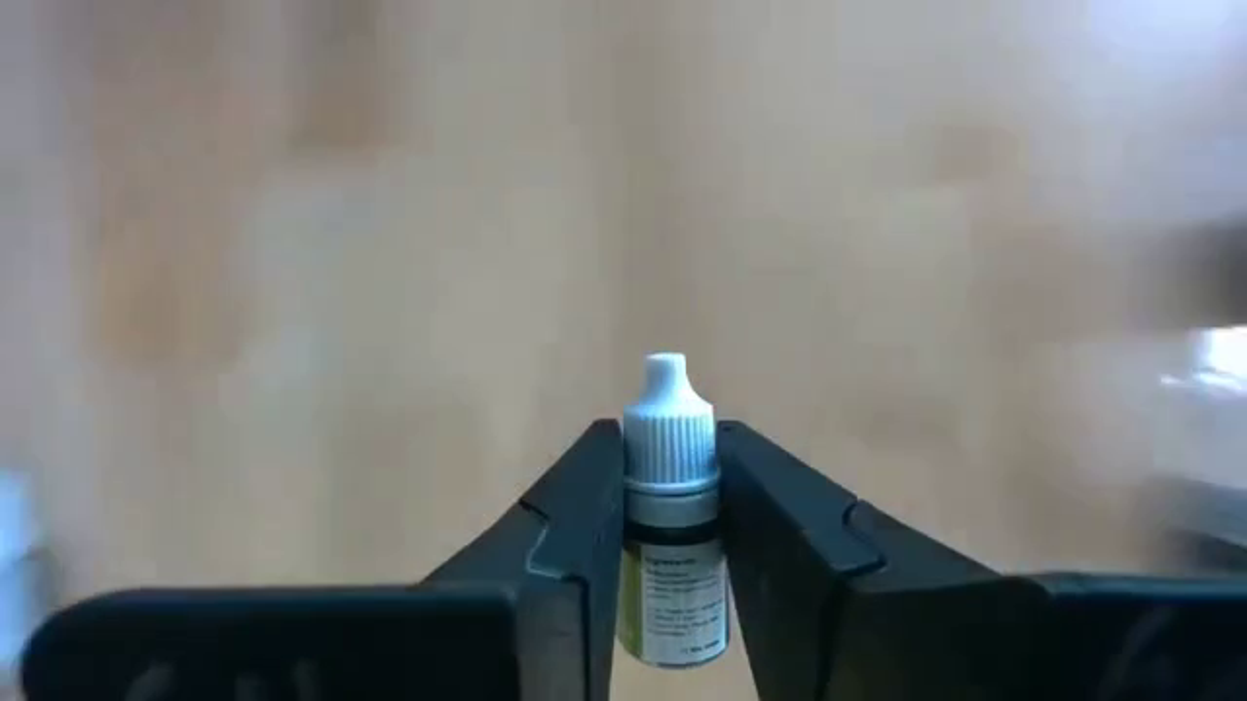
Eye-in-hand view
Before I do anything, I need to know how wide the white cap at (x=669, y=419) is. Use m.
0.014 m
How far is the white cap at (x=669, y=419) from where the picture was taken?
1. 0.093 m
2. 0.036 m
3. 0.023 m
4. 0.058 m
1
